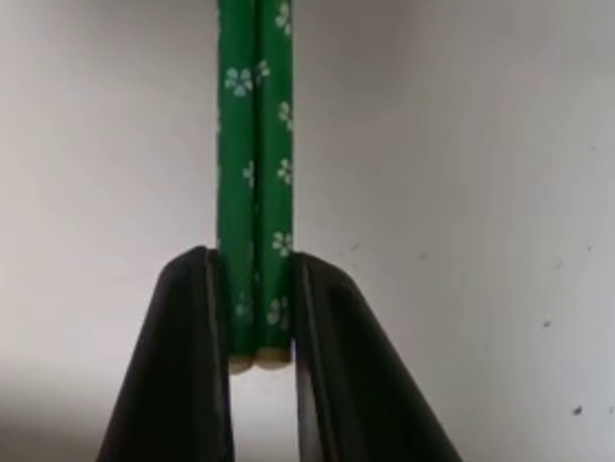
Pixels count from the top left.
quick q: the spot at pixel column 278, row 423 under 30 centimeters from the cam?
Yes.
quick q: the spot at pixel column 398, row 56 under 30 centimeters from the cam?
Yes.
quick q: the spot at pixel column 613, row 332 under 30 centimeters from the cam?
Yes.
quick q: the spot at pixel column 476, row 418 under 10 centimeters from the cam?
No.
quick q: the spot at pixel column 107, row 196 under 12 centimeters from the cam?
No.
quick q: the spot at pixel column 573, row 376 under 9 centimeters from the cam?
No.
